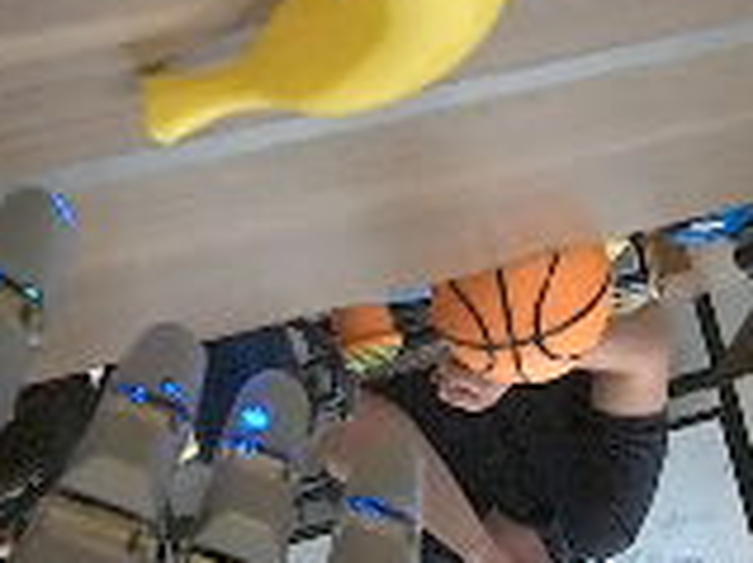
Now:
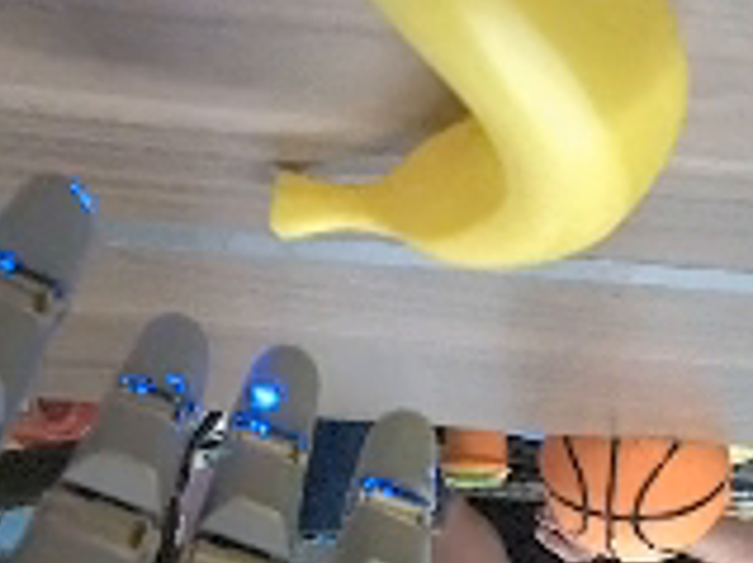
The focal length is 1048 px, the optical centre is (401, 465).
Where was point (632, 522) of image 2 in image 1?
[535, 342]
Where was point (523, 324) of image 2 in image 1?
[401, 171]
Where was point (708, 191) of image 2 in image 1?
out of view
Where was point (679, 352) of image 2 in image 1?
[548, 155]
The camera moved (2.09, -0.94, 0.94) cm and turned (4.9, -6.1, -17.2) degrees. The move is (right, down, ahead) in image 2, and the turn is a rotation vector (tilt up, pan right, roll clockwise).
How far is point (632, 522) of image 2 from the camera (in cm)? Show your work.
In image 1: (535, 342)
Lens distortion: small, but non-square pixels can throw off triangulation
Depth ≈ 61.5 cm
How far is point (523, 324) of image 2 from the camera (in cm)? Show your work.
In image 1: (401, 171)
Lens distortion: small, but non-square pixels can throw off triangulation
Depth ≈ 39.3 cm
